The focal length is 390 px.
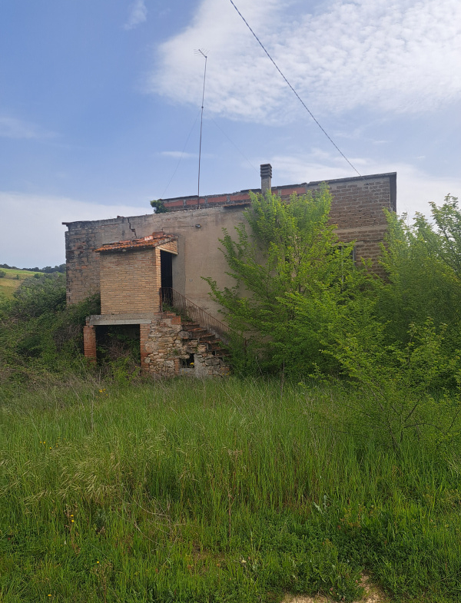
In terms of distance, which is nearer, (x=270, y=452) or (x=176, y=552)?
(x=176, y=552)

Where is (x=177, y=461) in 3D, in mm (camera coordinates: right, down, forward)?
(-629, 1882, 4609)

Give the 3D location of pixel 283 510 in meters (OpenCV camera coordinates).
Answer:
(0.54, 2.15, 4.03)

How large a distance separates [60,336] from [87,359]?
1.81m

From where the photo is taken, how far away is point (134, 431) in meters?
5.71

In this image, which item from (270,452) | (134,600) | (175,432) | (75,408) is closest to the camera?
(134,600)

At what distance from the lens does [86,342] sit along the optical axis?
13.4 m

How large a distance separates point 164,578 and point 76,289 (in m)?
13.9

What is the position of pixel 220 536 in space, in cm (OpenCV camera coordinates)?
(-9, 220, 367)

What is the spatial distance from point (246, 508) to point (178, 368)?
865 cm

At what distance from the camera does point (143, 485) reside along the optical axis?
439 cm

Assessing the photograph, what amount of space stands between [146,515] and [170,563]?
755 millimetres

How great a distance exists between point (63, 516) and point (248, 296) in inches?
382

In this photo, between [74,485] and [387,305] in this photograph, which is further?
[387,305]

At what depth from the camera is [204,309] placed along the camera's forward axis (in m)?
13.8

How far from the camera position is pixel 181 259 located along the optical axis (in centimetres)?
1420

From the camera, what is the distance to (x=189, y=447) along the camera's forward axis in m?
4.90

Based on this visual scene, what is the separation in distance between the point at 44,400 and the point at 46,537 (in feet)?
15.5

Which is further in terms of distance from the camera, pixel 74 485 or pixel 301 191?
pixel 301 191

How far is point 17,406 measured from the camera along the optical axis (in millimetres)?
7711

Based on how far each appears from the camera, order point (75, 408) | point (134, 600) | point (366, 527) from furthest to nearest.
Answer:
point (75, 408)
point (366, 527)
point (134, 600)

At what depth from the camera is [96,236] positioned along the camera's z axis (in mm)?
15547

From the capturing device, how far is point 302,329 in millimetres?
9312
